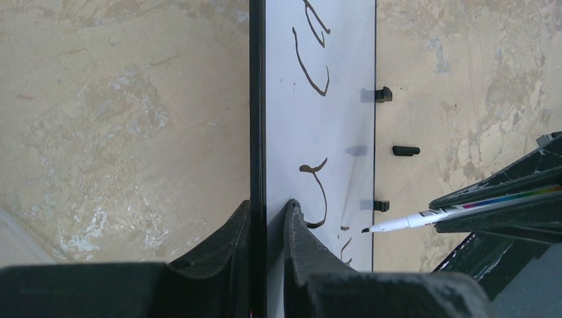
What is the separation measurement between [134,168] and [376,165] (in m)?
0.31

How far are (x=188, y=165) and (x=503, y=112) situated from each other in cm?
49.9

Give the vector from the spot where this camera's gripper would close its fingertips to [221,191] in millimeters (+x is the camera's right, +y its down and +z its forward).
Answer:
(-72, 13, 204)

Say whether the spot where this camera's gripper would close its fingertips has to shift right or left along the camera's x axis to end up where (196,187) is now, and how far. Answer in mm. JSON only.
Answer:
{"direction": "left", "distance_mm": 100}

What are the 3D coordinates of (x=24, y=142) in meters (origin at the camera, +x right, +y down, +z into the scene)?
(-0.276, -0.021, 0.298)

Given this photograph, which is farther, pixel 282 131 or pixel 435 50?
pixel 435 50

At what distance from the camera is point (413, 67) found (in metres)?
0.42

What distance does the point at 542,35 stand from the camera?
1.573 ft

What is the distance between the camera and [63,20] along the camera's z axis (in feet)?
0.99

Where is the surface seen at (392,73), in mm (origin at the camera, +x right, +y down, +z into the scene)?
(154, -126, 408)

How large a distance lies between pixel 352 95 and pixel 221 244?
0.21 m

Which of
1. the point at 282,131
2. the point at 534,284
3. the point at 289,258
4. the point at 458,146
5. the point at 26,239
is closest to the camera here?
the point at 289,258

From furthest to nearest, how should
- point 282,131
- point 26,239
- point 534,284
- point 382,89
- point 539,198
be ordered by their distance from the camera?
point 534,284, point 382,89, point 26,239, point 539,198, point 282,131

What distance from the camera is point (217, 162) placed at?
0.35 metres

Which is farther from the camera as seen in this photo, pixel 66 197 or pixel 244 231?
pixel 66 197

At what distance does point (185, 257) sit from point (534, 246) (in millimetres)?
623

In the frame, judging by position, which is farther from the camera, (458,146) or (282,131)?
(458,146)

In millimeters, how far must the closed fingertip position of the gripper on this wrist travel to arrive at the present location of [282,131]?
41

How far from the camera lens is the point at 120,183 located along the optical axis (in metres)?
0.32

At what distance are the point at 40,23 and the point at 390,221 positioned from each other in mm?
397

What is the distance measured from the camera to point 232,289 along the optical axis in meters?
0.07

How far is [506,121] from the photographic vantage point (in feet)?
1.53

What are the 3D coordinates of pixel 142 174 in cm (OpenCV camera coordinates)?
(-16.6, 1.5, 32.8)

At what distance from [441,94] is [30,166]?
53.8 cm

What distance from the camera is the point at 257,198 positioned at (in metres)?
0.12

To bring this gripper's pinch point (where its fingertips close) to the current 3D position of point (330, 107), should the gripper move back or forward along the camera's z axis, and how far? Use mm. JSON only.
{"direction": "forward", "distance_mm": 57}

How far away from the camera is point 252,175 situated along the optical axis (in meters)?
0.12
